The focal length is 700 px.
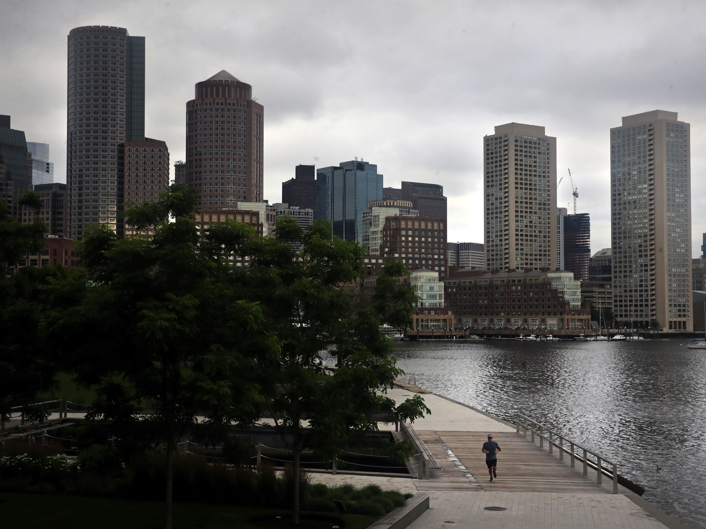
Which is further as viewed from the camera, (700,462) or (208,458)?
(700,462)

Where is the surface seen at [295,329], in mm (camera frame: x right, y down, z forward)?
(-1706, 1938, 20877)

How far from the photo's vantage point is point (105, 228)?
720 inches

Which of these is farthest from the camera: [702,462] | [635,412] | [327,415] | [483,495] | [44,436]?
[635,412]

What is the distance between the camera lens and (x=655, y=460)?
41.1 metres

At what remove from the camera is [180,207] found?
1903 centimetres

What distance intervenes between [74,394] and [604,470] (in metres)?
33.5

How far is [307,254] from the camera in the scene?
22418mm

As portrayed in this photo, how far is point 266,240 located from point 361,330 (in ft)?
13.3

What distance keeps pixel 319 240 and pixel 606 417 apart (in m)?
48.3

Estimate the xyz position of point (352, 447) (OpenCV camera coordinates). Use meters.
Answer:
(-0.01, 5.69, 21.73)

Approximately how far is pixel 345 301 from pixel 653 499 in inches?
772

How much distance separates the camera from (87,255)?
1836 centimetres

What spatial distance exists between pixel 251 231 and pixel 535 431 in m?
22.5

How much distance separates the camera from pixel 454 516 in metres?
22.5

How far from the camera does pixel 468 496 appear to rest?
25372 mm

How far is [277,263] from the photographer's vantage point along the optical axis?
22.1 metres

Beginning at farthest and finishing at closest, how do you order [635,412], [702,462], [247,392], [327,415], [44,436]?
[635,412], [702,462], [44,436], [327,415], [247,392]

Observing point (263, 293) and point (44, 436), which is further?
point (44, 436)

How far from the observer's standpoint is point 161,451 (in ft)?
88.3

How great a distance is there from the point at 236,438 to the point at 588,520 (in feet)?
37.6

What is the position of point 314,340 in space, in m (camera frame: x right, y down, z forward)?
(-1.15, 2.29, 21.08)

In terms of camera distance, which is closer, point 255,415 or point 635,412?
point 255,415
